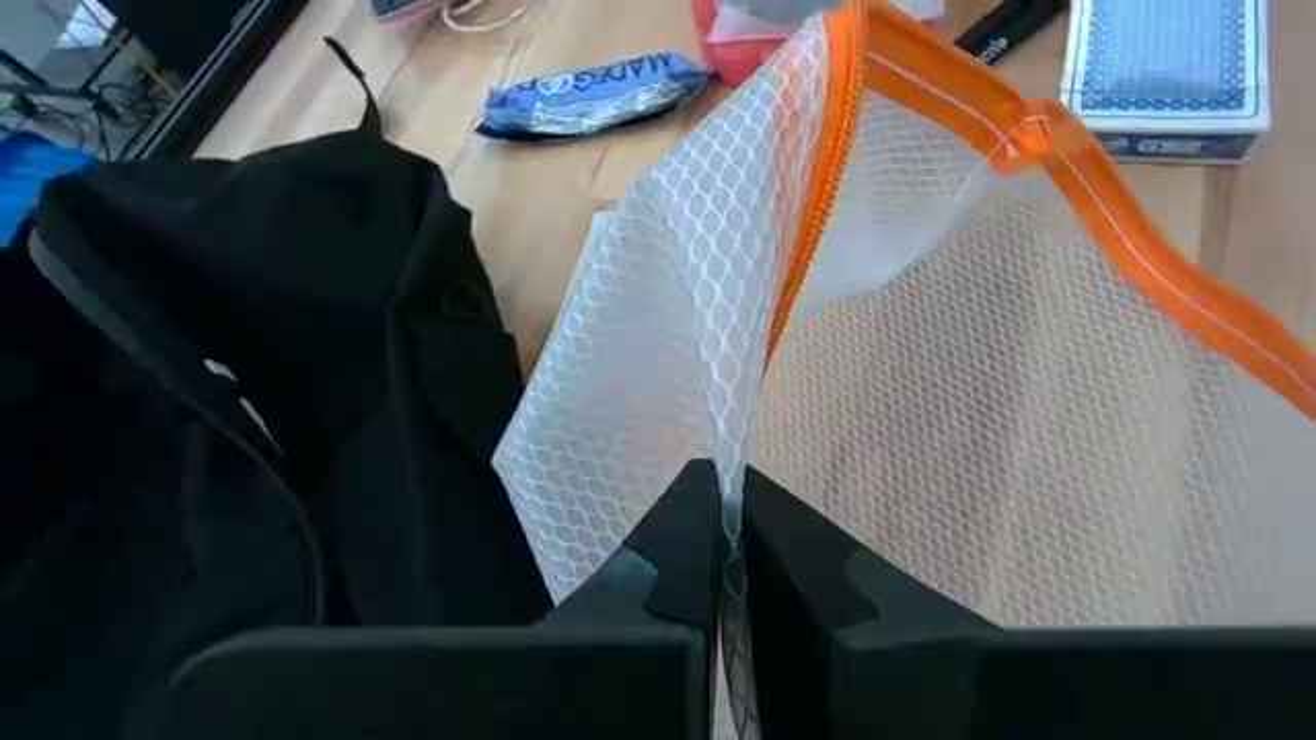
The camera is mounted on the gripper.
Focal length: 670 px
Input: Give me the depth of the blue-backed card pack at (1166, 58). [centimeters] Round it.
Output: 26 cm.
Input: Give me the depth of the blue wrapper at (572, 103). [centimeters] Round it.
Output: 36 cm.
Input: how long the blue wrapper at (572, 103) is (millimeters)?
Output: 128 mm.
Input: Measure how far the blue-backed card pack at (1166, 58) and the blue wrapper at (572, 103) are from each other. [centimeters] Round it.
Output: 27 cm.
